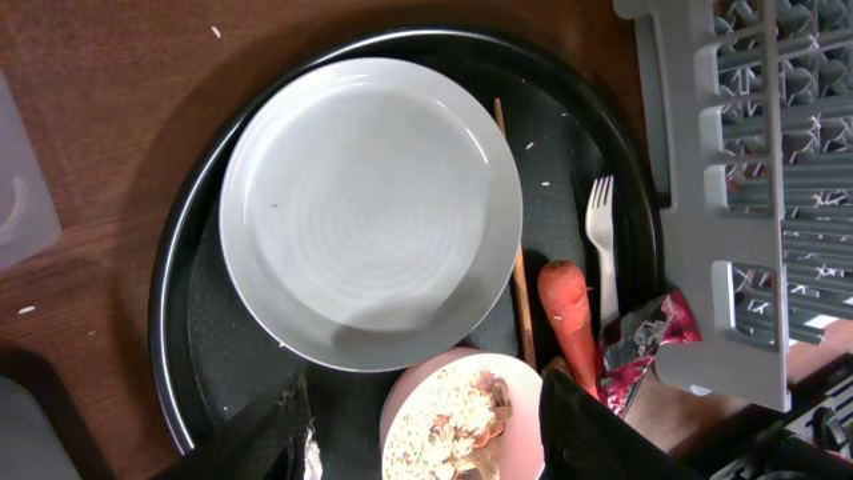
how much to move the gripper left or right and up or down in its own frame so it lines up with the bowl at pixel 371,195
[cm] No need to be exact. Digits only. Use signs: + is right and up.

(-3, -2)

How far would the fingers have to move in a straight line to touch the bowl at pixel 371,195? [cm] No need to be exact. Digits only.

19

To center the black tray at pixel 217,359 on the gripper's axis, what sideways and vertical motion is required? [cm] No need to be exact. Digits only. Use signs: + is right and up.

(-12, -10)

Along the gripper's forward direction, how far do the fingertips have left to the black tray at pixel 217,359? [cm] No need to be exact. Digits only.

12

